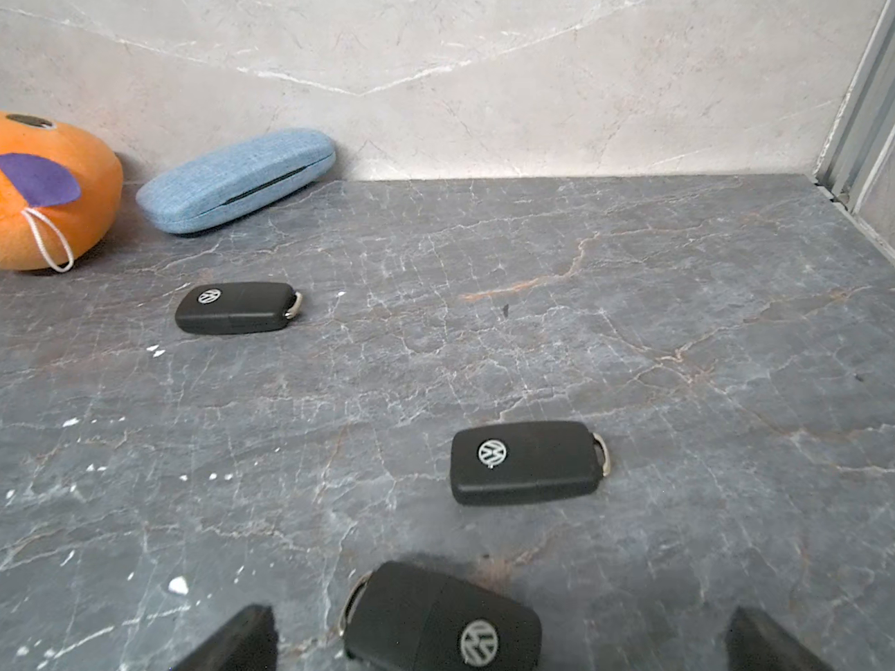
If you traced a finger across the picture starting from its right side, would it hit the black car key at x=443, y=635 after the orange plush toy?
No.

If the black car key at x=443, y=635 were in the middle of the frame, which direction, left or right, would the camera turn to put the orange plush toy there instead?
Left.

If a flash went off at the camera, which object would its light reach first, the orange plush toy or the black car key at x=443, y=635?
The black car key.

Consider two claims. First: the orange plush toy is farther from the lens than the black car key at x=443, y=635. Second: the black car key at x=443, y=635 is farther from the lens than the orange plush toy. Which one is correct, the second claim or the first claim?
The first claim.

